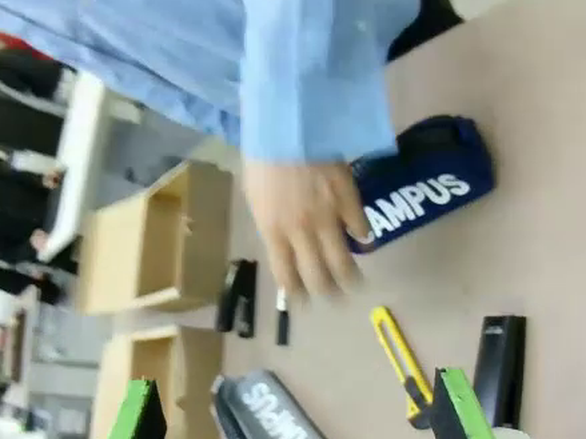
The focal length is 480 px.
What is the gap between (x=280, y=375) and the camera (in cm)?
64.4

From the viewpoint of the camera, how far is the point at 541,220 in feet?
1.38

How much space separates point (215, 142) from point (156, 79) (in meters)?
0.26

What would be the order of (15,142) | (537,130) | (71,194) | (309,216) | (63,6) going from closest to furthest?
(309,216), (537,130), (63,6), (71,194), (15,142)

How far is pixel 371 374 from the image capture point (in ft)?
1.73

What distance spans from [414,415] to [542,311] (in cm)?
16.7

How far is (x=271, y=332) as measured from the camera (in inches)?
26.77

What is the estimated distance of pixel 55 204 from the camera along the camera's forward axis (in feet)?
7.05

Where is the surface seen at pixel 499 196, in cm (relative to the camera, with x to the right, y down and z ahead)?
(20.8, -2.6, 46.2)

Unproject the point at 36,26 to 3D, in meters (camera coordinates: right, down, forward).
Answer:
(-0.364, -0.289, 0.600)

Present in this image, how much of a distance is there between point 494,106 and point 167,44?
1.430ft

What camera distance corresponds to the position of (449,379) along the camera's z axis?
12.3 centimetres

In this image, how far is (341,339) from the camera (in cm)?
57.7

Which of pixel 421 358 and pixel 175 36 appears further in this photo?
pixel 175 36

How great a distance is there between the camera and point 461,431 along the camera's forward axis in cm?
10.6

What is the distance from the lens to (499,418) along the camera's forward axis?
362mm

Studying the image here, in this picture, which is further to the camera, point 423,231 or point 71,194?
point 71,194

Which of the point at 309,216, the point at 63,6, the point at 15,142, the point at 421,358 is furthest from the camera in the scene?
the point at 15,142

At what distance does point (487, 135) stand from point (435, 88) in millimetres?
103

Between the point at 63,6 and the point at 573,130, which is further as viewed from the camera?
the point at 63,6

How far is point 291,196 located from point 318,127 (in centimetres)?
6.1

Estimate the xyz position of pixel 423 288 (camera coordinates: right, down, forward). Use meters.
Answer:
(0.141, 0.073, 0.507)

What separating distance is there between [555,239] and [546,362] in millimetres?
112
